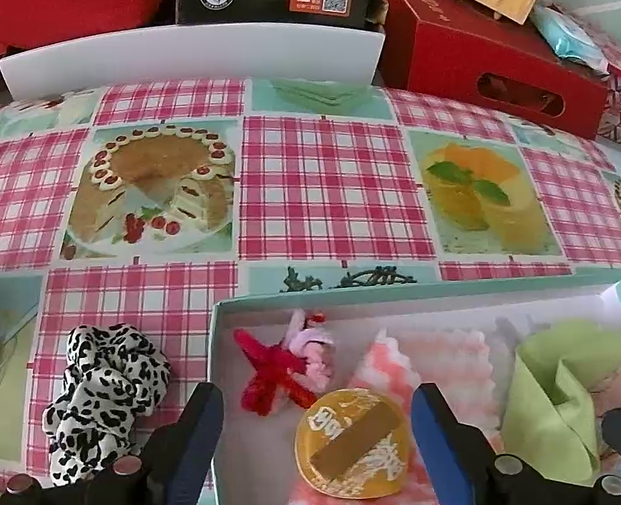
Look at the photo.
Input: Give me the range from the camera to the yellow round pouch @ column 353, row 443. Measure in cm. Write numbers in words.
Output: Fourteen centimetres
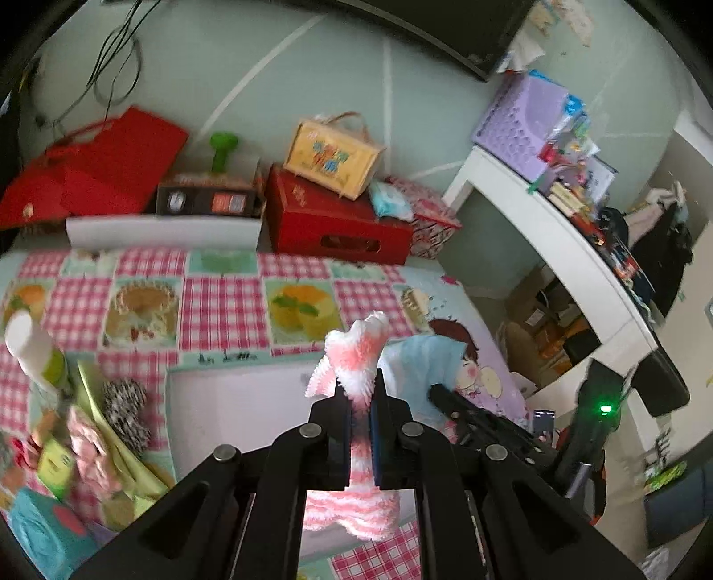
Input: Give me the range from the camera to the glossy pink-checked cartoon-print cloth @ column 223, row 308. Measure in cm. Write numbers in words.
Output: Thirty-five centimetres
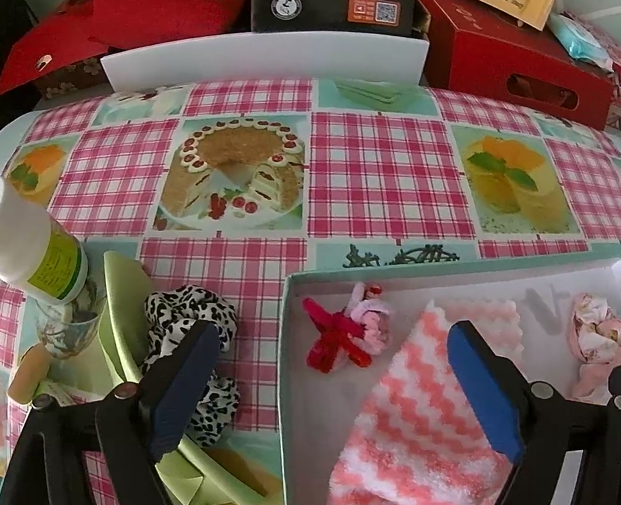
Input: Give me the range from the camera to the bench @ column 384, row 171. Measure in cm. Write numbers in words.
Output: Twenty-four centimetres
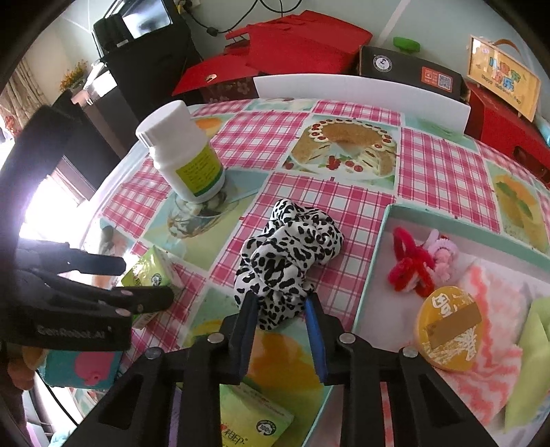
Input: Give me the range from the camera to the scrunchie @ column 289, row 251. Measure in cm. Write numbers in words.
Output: Twelve centimetres
